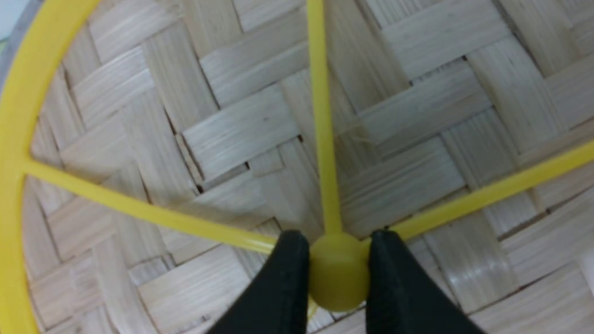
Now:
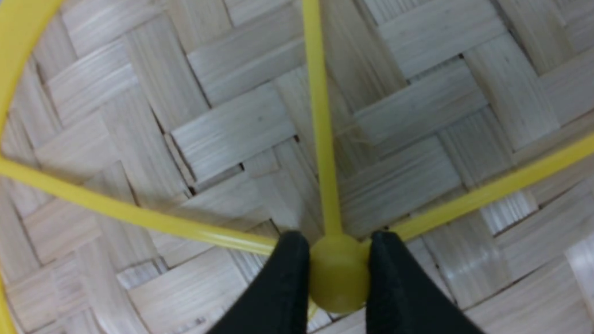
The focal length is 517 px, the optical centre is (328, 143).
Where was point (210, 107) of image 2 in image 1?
[219, 108]
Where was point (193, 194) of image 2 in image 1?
[200, 192]
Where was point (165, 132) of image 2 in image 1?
[177, 132]
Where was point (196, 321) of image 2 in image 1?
[201, 319]
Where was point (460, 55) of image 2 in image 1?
[463, 57]
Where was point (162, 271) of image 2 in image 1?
[170, 267]
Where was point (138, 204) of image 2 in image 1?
[150, 202]
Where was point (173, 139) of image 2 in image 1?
[183, 139]
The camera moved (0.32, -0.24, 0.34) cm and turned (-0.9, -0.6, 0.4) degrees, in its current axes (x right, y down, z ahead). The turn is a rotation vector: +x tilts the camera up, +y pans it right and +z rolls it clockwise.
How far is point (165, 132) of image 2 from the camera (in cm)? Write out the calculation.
Same point in image 1: (177, 132)
Lens distortion: small
With the camera's turn undone = (177, 132) rotated by (0.9, 0.6, -0.4) degrees = (183, 125)
Disparity in x = 183 - 165 = 18 px
Pixels from centre = 183 - 328 = -145 px
Depth = (focal length * move right - pixels from centre * move ahead) / disparity = (517 * 0.32 - (-145) * 0.34) / 18 = (165.44 - (-49.3)) / 18 = 214.74 / 18 = 11.9 cm
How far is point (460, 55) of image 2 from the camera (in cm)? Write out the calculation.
Same point in image 1: (463, 57)
Lens distortion: small
With the camera's turn undone = (463, 57) rotated by (0.9, 0.6, -0.4) degrees = (469, 47)
Disparity in x = 469 - 460 = 9 px, too small to triangulate
Depth ~ 12.7 cm
